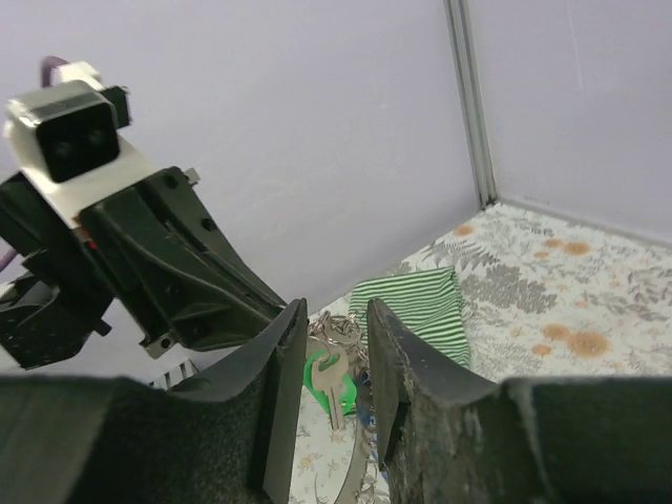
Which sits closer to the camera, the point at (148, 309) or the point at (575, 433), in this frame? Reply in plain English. The point at (575, 433), I think.
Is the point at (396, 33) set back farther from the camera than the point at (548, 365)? yes
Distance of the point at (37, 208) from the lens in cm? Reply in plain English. Close to 26.1cm.
